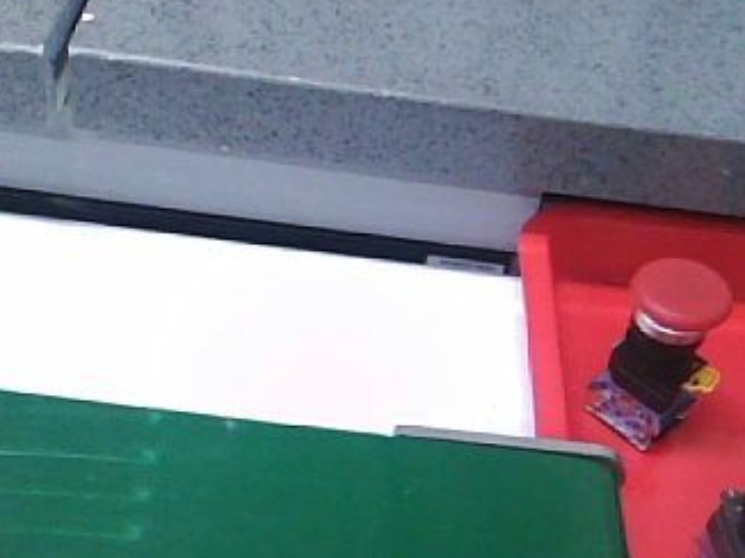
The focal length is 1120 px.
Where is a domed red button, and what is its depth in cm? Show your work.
Location: (682, 293)
Edge pixels: (635, 272), (725, 317)
Apparent span = sqrt((725 - 635)^2 + (317 - 272)^2) = 101 px
Physical span: about 3.7 cm
Distance from the camera = focal length * physical span / apparent span = 1120 * 3.7 / 101 = 41.0 cm
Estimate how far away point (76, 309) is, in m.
0.51
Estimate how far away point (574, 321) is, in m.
0.53
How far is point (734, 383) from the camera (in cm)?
51.0
